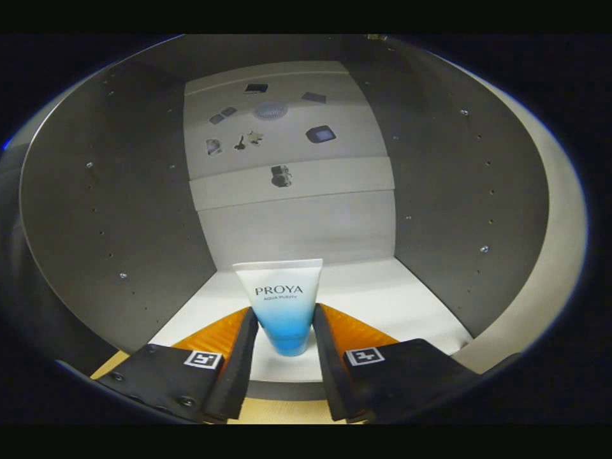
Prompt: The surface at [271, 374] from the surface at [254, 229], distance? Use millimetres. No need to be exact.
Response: 354 mm

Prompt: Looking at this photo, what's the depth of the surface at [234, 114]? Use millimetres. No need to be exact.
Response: 381 mm

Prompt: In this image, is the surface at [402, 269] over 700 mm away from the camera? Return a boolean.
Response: false

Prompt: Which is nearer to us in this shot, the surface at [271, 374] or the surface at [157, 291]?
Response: the surface at [271, 374]

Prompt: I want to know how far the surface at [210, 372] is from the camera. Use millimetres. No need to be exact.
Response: 55 mm

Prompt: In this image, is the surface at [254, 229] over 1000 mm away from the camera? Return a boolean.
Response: false

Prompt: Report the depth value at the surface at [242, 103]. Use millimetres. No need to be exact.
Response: 373 mm

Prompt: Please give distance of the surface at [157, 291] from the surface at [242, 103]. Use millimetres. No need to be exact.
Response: 465 mm

